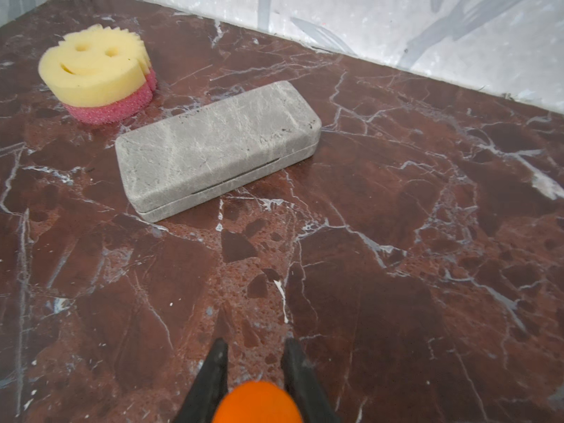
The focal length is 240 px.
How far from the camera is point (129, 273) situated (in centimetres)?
16.2

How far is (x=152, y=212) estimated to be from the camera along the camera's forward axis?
169 mm

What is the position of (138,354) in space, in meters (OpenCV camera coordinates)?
(-0.091, 0.085, 0.140)

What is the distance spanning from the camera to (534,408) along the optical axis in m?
0.154

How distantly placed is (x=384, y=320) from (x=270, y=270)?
8.1 centimetres

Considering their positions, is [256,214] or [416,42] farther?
[416,42]

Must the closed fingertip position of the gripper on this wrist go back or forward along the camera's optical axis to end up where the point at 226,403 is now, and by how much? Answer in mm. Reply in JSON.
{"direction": "back", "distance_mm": 32}

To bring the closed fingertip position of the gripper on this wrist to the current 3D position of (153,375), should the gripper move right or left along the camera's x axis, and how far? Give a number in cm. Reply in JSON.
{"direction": "left", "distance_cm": 6.5}

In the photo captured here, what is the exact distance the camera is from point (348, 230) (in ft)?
0.641

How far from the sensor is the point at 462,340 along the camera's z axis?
167 millimetres

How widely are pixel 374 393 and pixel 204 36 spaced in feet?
1.291

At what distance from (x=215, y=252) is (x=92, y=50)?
9.19 inches

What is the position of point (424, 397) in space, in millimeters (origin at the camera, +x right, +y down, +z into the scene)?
(81, 101, 150)

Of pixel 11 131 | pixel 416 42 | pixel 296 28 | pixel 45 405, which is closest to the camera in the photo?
pixel 45 405

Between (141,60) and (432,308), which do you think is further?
(141,60)

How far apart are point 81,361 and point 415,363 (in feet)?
0.683

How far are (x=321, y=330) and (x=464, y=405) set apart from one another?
3.35 inches

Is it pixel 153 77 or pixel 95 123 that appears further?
pixel 153 77

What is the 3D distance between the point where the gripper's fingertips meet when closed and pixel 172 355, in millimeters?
82

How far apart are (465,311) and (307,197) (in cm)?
12.8

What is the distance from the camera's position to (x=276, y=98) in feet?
0.688

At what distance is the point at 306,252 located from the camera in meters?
0.183

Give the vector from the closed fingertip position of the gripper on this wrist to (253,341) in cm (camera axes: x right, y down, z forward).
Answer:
(-0.6, 2.7, 5.8)

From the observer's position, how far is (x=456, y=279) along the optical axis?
0.609 feet

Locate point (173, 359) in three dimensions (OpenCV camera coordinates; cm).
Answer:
(-6.8, 8.7, 14.2)

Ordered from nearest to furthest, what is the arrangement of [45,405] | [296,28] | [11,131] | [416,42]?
[45,405], [11,131], [416,42], [296,28]

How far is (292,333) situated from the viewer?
15.6cm
